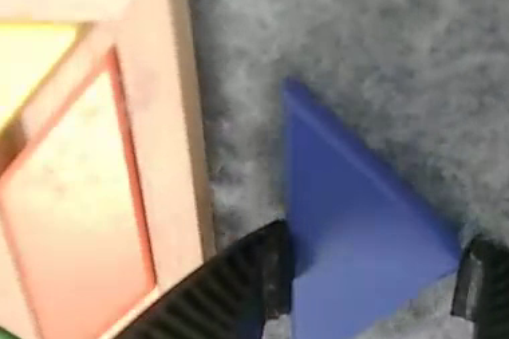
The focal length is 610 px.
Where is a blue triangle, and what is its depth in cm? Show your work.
Pixel: (373, 243)
Opposite edges: (288, 225), (444, 220)
Size in the image = sqrt((444 - 288)**2 + (225 - 220)**2) = 156 px
Physical size ~ 3.0 cm
Distance from the camera = focal length * physical size / size in the image = 610 * 3.0 / 156 = 11.7 cm
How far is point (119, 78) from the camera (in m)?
0.101
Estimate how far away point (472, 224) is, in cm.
12.3
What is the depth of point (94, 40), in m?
0.101
